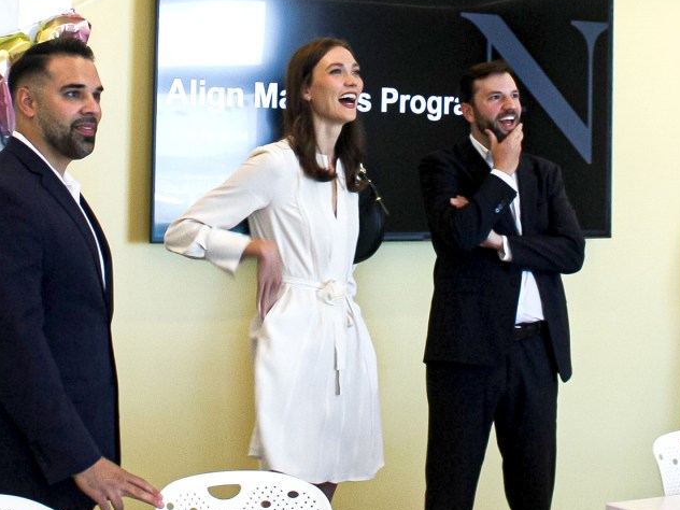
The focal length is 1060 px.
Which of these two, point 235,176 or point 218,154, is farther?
point 218,154

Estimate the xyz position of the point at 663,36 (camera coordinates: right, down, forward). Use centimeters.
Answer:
(140, -95, 463)

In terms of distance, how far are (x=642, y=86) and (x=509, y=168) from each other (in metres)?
1.73

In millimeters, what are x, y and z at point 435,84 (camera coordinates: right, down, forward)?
(366, -656, 4084)

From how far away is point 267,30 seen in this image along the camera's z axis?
12.4 ft

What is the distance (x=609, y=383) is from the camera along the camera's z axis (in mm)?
4567

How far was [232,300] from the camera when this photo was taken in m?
3.85

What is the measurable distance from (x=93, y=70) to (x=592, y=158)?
2518 millimetres

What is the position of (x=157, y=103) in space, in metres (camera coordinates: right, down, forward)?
(-0.62, -0.52, 3.61)

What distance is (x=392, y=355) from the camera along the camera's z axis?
4.14 meters

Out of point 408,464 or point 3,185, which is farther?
point 408,464

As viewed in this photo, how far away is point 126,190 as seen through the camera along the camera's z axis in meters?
3.66

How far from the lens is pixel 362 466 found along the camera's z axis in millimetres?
2869

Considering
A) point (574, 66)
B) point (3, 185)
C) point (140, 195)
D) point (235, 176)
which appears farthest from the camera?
point (574, 66)

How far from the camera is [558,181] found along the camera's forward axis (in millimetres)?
3370

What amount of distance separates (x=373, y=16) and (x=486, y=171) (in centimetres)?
101

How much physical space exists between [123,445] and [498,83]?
1.79 meters

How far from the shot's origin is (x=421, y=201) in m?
4.07

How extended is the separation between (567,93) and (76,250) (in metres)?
2.65

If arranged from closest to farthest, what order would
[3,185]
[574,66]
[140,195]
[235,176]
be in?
[3,185] → [235,176] → [140,195] → [574,66]

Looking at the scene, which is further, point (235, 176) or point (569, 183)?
point (569, 183)

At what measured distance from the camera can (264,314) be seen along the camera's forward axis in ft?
9.13

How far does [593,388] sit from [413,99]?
1.49m
